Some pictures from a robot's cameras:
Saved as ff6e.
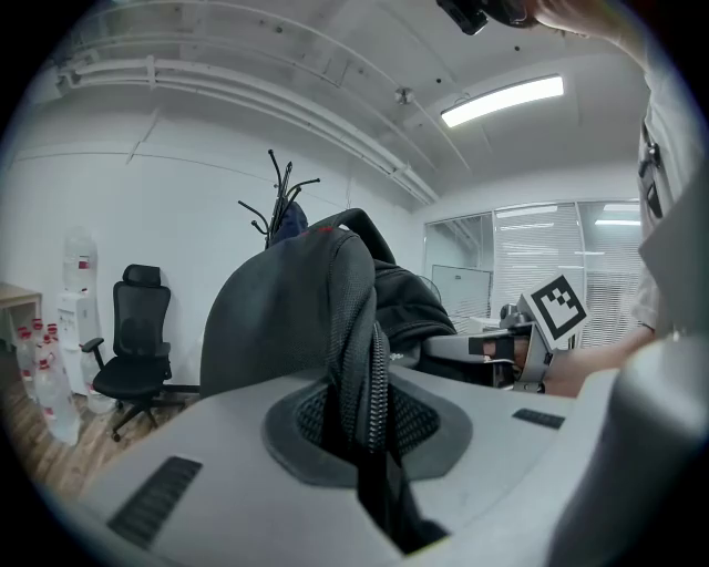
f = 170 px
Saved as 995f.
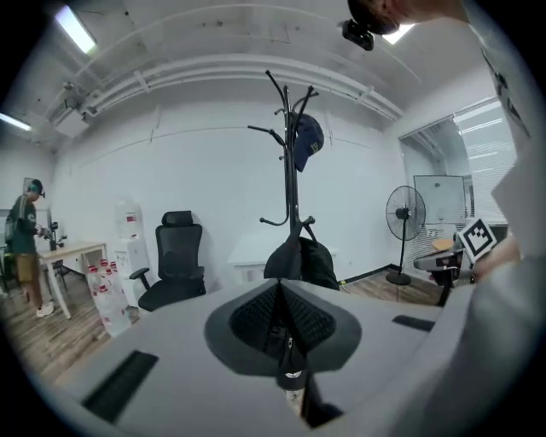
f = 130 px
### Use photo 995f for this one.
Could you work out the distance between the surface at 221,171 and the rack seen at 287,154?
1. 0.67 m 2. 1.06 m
2

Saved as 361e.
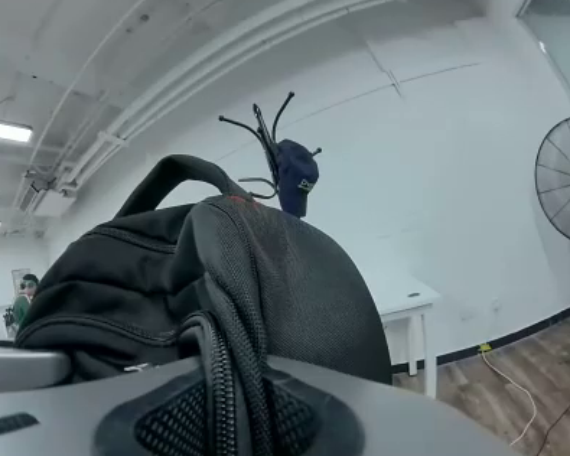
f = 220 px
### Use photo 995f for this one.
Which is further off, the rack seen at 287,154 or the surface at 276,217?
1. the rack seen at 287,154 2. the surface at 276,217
2

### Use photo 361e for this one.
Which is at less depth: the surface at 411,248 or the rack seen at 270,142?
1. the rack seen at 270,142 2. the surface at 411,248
1

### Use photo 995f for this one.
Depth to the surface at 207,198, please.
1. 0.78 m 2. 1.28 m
2

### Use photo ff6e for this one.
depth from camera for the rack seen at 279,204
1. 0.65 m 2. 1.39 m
1

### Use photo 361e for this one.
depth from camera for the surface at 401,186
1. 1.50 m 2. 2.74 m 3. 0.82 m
1

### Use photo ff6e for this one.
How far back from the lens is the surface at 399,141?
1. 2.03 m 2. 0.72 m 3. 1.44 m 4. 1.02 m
1

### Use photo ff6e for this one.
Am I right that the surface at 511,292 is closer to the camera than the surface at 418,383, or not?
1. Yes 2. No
2

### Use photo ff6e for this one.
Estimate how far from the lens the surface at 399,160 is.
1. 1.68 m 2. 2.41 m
1

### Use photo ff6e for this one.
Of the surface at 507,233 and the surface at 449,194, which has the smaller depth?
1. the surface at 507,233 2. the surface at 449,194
1

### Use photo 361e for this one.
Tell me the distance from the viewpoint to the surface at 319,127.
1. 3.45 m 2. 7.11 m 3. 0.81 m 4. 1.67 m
4

